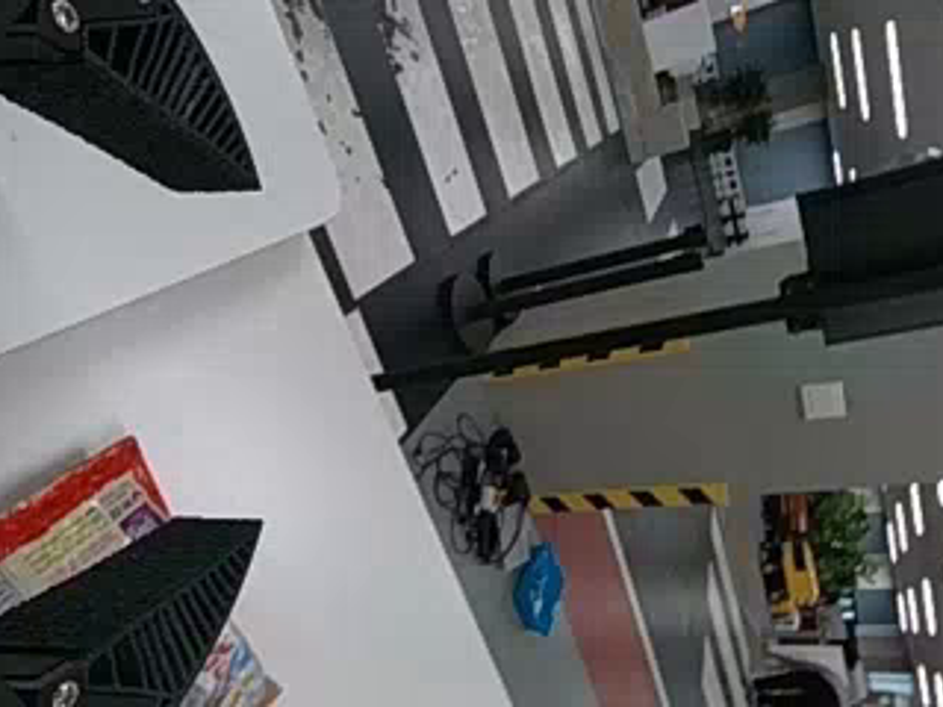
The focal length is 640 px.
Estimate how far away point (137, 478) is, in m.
0.375
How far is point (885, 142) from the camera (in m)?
8.064
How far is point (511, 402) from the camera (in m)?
2.480
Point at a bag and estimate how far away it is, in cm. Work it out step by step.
Pixel: (540, 581)
Endpoints: (527, 627), (552, 546)
Size in pixels = √((552 − 527)² + (627 − 546)²) = 85 px
True size ≈ 32.7 cm
Depth = focal length × true size / size in pixels = 640 × 32.7 / 85 = 246.2 cm
